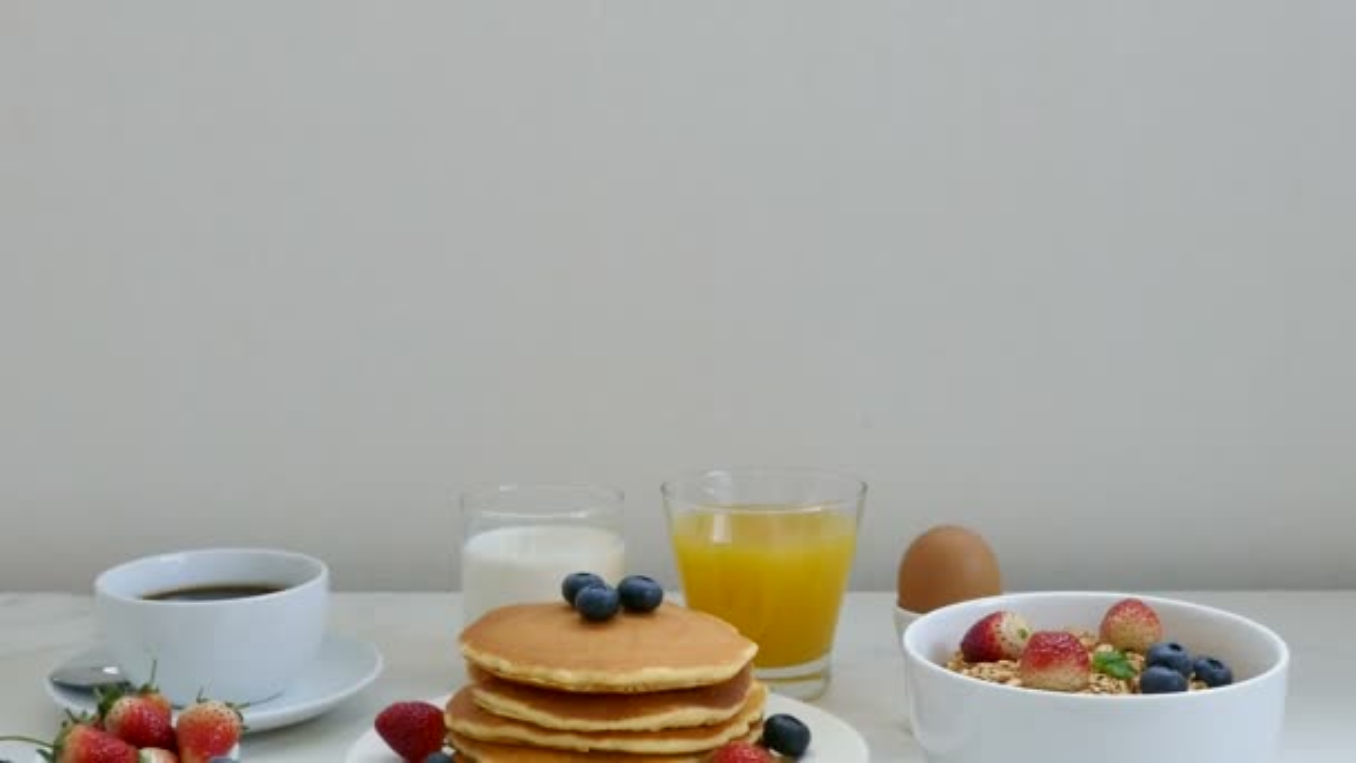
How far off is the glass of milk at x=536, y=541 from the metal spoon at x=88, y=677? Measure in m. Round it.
0.2 m.
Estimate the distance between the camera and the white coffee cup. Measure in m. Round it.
1.1 m.
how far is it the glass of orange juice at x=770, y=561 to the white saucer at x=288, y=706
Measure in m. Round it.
0.2 m.
